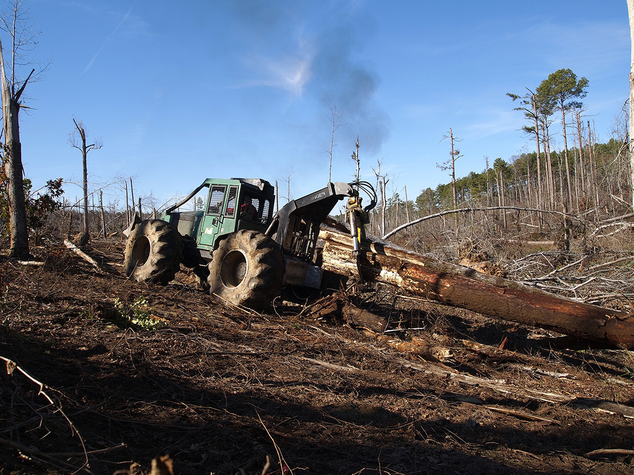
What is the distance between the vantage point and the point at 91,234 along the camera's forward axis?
19.0m

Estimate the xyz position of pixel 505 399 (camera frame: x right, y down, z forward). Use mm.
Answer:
(2031, 1746, 4320)

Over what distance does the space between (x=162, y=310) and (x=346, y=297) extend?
3.08 meters

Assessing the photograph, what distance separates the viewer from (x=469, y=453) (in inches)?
118

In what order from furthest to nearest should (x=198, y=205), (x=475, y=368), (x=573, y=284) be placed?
(x=198, y=205), (x=573, y=284), (x=475, y=368)

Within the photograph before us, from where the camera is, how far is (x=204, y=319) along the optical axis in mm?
6020

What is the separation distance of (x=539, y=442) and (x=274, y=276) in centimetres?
443

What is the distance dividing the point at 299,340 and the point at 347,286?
6.83ft

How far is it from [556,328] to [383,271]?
2.65m

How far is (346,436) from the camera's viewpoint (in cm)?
300

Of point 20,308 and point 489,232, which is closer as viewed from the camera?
point 20,308

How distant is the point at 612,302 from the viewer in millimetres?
7430

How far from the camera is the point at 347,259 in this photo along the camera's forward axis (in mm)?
7562

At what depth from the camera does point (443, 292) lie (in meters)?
6.12

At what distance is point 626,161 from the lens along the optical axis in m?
8.23

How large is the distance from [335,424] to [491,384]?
244cm

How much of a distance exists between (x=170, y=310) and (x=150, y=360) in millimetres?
2435

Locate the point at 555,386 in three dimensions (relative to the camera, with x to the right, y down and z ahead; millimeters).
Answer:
(2963, 1852, 4988)

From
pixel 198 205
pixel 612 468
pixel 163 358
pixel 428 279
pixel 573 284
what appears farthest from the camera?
pixel 198 205

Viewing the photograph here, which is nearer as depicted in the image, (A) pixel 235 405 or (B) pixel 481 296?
(A) pixel 235 405

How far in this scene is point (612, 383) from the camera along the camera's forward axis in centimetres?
531

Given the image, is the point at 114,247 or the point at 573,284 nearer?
the point at 573,284

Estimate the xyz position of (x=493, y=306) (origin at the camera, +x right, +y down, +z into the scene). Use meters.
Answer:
(2.52, 0.98, 5.71)
